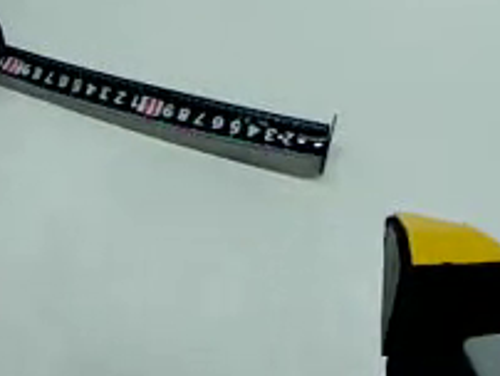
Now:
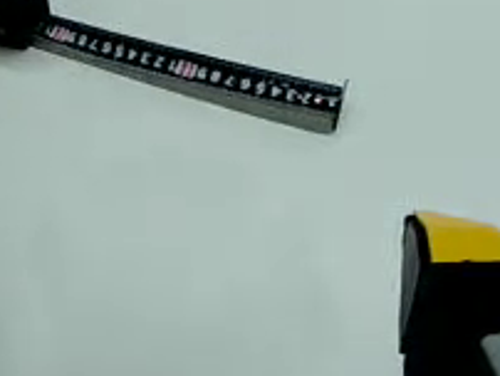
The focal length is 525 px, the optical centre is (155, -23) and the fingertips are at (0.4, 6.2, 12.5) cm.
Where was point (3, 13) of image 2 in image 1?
out of view
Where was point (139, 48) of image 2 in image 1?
[99, 82]
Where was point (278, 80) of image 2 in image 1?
[255, 118]
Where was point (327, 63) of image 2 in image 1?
[309, 94]
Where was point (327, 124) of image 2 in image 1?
[313, 168]
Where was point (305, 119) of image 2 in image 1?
[288, 163]
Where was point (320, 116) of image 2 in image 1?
[304, 159]
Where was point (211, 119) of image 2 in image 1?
[182, 162]
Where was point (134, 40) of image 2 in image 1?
[94, 74]
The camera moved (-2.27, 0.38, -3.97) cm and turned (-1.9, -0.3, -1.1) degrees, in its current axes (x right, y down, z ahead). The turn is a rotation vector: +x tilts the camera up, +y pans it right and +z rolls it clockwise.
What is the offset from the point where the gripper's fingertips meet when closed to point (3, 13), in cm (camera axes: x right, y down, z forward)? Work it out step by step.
Match in image 1: out of view, so can't triangulate
Estimated depth ~ 35.9 cm
Right of the camera ~ -10.7 cm
Down from the camera ~ 2.5 cm
Offset = (right, down, depth) - fingertips = (-10.7, 2.5, 35.9) - (0.4, 6.2, 12.5) = (-11.1, -3.7, 23.4) cm
Between the fingers? no
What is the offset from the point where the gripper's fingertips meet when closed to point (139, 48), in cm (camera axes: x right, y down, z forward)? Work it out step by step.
Match in image 1: (99, 82)
Lens distortion: small
Without the rotation = (99, 82) rotated by (1.9, 0.3, 1.1) degrees = (100, 63)
Parallax in x = 100 - 139 = -39 px
Pixels from centre = 100 - 155 = -55 px
Depth = (focal length * move right - pixels from centre * move ahead) / parallax = (525 * (-2.27) - (-55) * (-3.97)) / (-39) = (-1191.75 - 218.35) / (-39) = -1410.1 / (-39) = 36.2 cm
Right of the camera = (x - centre x) * depth / focal length = (139 - 155) * 36.2 / 525 = -1.1 cm
Down from the camera = (y - centre y) * depth / focal length = (48 - (-23)) * 36.2 / 525 = 4.9 cm
Offset = (right, down, depth) - fingertips = (-1.1, 4.9, 36.2) - (0.4, 6.2, 12.5) = (-1.5, -1.3, 23.7) cm
Between the fingers? no
